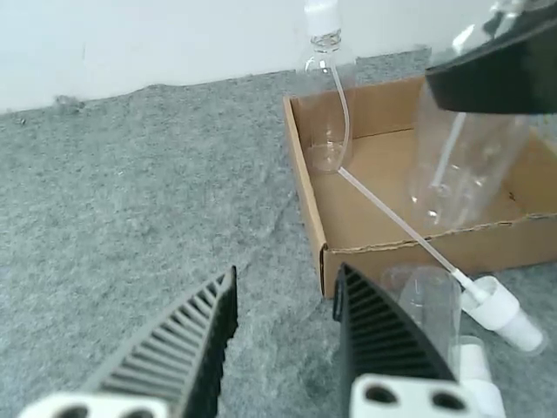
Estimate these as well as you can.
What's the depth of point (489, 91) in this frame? 108mm
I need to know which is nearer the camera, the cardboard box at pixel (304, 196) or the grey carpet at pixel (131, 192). the cardboard box
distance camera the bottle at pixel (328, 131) 330mm
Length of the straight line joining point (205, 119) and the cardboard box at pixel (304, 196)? 199mm
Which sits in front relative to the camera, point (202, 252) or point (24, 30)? point (202, 252)
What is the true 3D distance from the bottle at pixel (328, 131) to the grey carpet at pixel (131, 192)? 173mm
